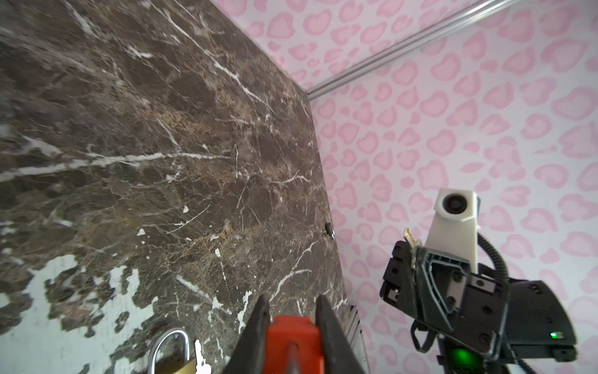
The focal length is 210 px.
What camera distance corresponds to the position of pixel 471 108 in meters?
0.58

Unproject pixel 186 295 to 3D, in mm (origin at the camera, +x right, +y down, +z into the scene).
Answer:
(-115, 112, 230)

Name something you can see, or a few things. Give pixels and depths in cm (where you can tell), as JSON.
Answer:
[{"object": "thin metal key", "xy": [408, 237]}, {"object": "brass padlock", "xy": [184, 368]}, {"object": "red padlock", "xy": [293, 340], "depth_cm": 6.8}]

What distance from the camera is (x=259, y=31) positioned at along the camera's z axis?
19.82 inches

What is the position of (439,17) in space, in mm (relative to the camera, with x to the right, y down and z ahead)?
(411, -434, 575)

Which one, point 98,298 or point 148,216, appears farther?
point 148,216

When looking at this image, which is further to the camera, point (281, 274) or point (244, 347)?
point (281, 274)

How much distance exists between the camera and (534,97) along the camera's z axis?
52.0 centimetres

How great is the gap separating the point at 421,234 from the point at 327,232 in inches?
11.49

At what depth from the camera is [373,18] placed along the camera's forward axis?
535 millimetres

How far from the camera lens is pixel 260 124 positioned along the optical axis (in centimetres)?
43.0

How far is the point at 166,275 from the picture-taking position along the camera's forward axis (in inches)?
8.54

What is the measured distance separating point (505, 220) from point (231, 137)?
711 millimetres

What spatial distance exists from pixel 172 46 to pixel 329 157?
586 millimetres

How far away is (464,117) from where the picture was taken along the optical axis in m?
0.59

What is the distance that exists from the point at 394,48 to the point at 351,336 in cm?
82.5

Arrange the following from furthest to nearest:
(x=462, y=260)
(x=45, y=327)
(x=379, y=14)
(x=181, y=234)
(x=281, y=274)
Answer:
(x=379, y=14) > (x=281, y=274) > (x=181, y=234) > (x=462, y=260) > (x=45, y=327)

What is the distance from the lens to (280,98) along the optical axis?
541mm
